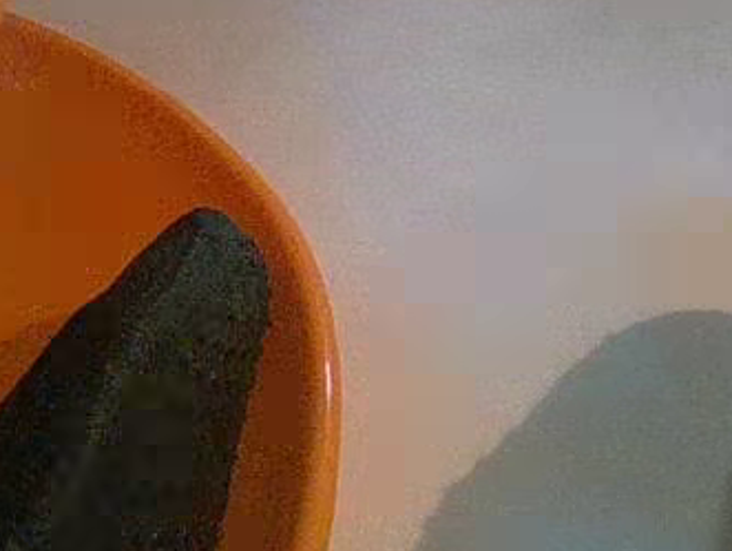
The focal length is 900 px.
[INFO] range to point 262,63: 16.5 cm.
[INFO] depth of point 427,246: 13.3 cm.
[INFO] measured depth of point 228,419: 8.7 cm.
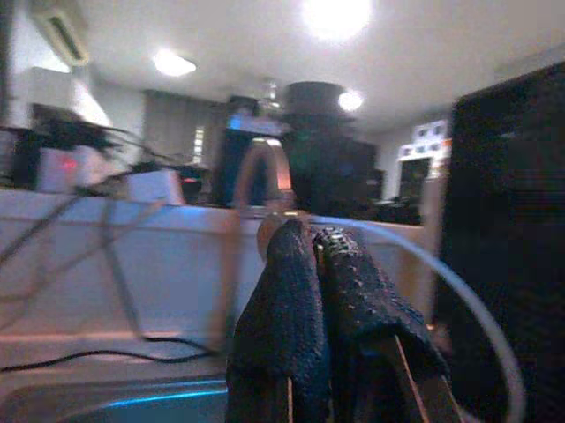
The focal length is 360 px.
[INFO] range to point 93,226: 47.1 cm.
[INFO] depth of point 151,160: 50.5 cm.
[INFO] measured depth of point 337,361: 6.2 cm.
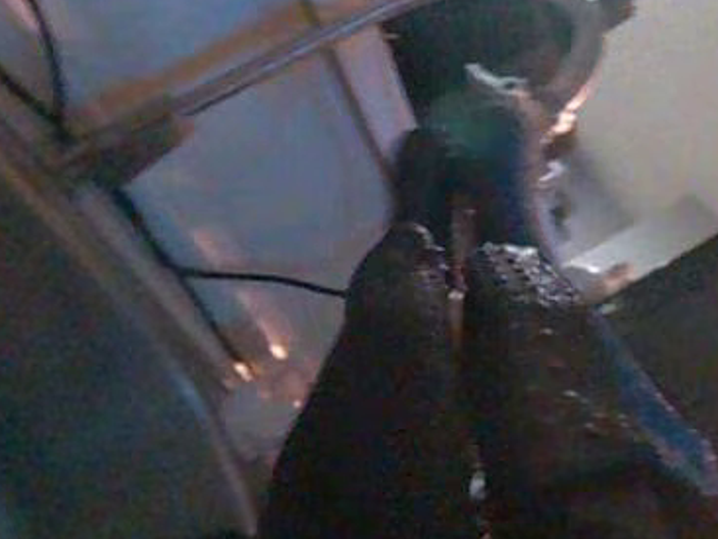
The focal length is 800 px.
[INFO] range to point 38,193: 46.0 cm.
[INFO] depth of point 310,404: 6.8 cm.
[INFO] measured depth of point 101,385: 53.3 cm.
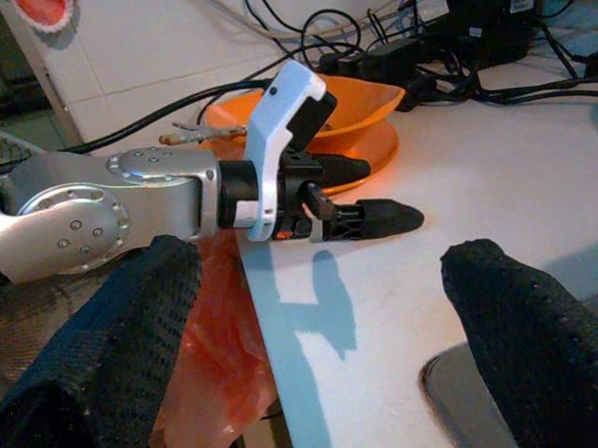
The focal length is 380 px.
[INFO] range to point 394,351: 19.5 cm.
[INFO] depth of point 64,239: 18.1 cm.
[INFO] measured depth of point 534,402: 6.7 cm.
